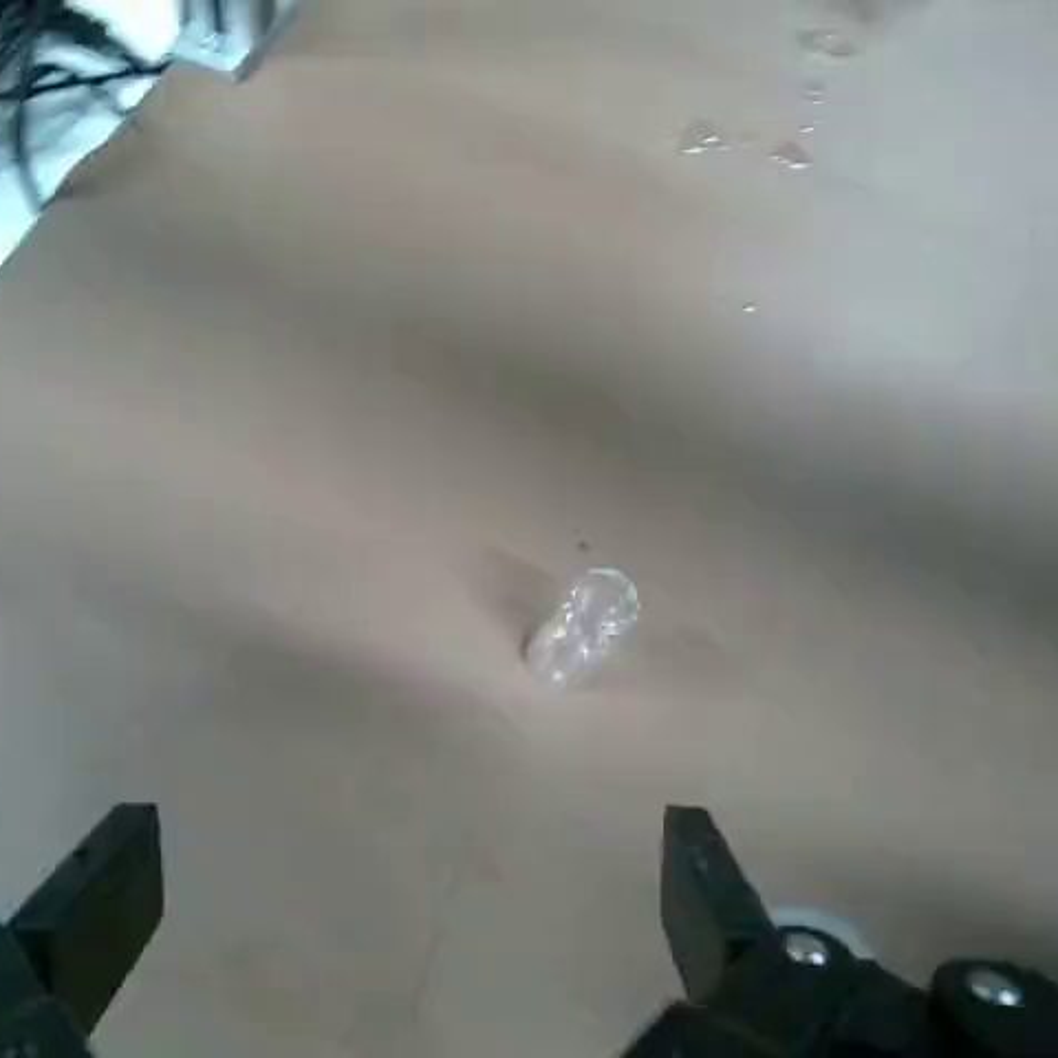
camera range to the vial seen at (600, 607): 37 cm.
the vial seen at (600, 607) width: 3 cm.
